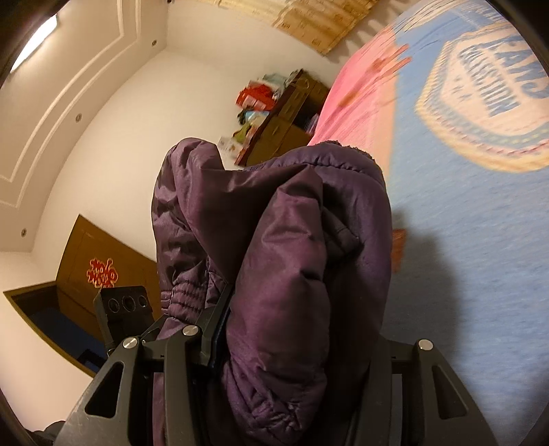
[request] How much larger is the depth of the spot at x=241, y=116 than that of the spot at x=330, y=196?
[reply] The distance from the camera to the spot at x=241, y=116 exceeds that to the spot at x=330, y=196 by 160.8cm.
[request] Going by depth from the camera, is the spot at x=193, y=63 the nearer one relative to the spot at x=241, y=314? Reply YES or NO.
[reply] NO
[request] The spot at x=321, y=149 nearer to the lens than the spot at x=260, y=261? Reply YES or NO.
[reply] NO
[request] I want to know how far the spot at x=241, y=314 is from the spot at x=330, y=196.
[reply] The distance from the spot at x=241, y=314 to the spot at x=330, y=196 is 6.0cm.
[request] Say the depth of the spot at x=102, y=171.
[reply] The z-distance from the camera to the spot at x=102, y=171 is 135.3cm.
[request] How far apart, point to point, are the spot at x=241, y=116 and the spot at x=321, y=149?
[reply] The distance from the spot at x=241, y=116 to the spot at x=321, y=149 is 194.7cm.
